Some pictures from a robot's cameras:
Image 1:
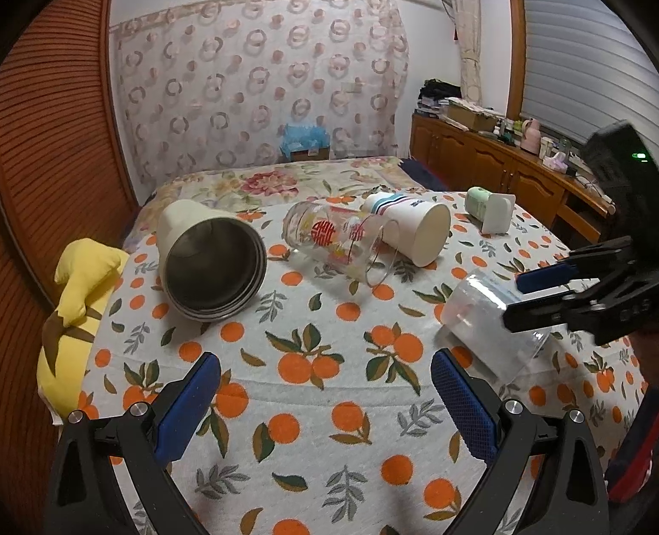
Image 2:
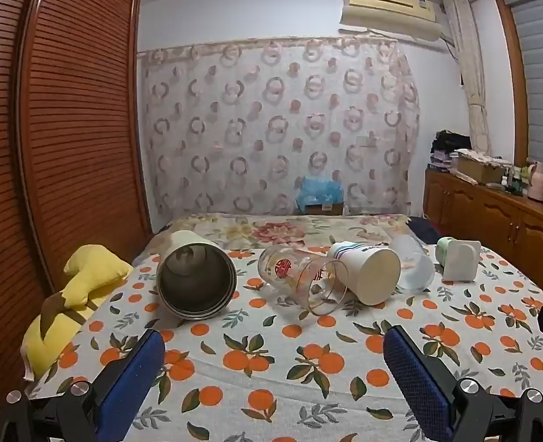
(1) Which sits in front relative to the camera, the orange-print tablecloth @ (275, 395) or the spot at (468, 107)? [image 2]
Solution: The orange-print tablecloth @ (275, 395).
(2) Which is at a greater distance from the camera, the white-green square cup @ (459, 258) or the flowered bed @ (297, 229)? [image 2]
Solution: The flowered bed.
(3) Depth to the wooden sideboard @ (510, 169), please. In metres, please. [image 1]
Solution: 1.196 m.
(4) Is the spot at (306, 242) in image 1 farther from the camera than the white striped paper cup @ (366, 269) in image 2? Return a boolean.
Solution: False
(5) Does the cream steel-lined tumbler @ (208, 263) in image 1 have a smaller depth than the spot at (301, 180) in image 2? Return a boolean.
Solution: True
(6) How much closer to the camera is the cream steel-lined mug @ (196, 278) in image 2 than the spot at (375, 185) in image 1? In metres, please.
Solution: 0.804 m.
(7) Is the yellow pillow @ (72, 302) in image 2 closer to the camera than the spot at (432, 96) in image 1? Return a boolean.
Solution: True
